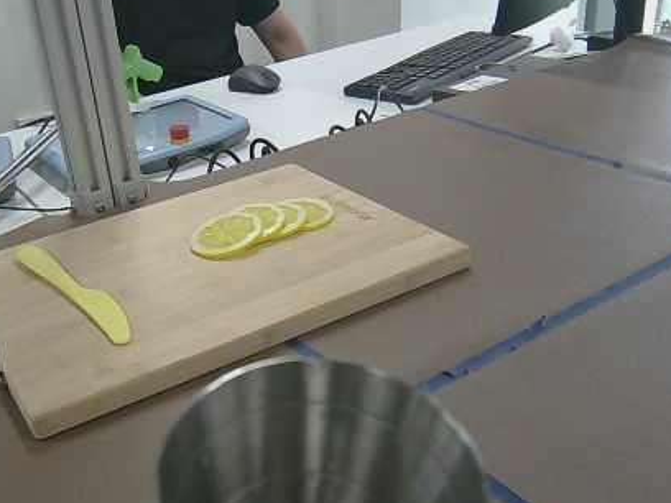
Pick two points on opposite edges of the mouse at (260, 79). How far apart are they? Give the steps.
Real size ≈ 9.9 cm
Edges: (227, 79), (280, 79)
Size in the image = 280 - 227 = 53 px
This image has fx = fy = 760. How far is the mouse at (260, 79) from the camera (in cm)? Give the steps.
Distance from the camera = focal length × real size / size in the image = 760 × 9.9 / 53 = 142.0 cm
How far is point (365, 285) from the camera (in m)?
0.522
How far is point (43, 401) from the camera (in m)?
0.439
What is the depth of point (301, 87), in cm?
139.8
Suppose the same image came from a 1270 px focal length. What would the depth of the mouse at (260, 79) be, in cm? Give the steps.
Distance from the camera = focal length × real size / size in the image = 1270 × 9.9 / 53 = 237.2 cm
